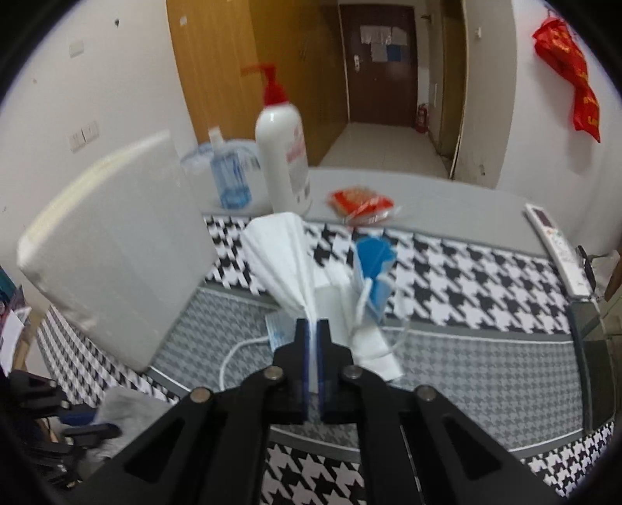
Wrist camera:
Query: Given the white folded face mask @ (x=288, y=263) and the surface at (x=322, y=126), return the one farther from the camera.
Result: The surface at (x=322, y=126)
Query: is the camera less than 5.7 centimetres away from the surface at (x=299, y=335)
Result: No
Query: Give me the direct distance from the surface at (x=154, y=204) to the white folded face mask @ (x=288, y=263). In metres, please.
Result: Approximately 0.134 metres
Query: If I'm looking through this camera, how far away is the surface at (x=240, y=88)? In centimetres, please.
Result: Approximately 102.9 centimetres
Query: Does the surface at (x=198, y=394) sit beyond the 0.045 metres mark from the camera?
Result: Yes
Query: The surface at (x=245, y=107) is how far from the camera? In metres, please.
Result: Approximately 1.117 metres
